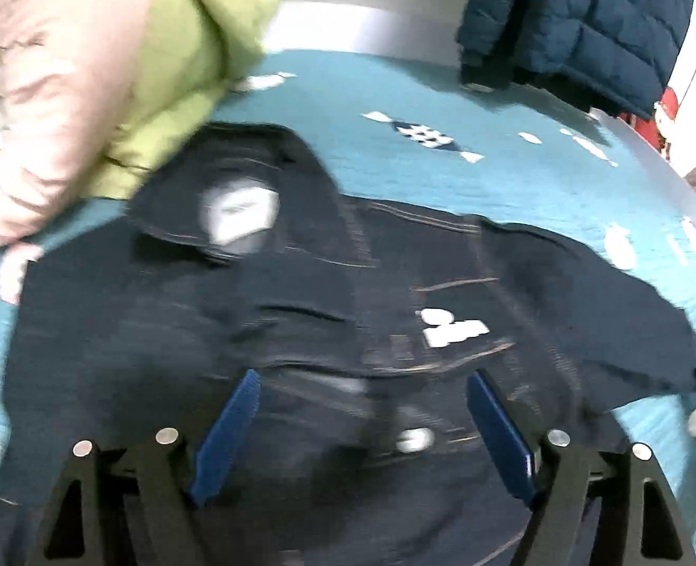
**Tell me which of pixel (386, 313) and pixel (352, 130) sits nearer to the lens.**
Pixel (386, 313)

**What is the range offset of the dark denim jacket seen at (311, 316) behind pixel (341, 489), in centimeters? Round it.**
About 5 cm

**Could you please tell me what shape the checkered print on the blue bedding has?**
It is shaped like a fish.

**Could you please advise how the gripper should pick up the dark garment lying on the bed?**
Pinch a fold of fabric gently.

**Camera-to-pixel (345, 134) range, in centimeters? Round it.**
About 34 cm

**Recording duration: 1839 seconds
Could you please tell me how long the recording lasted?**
The recording lasted 1839 seconds.

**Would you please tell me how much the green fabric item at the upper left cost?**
Sorry, the photo can't show its price.

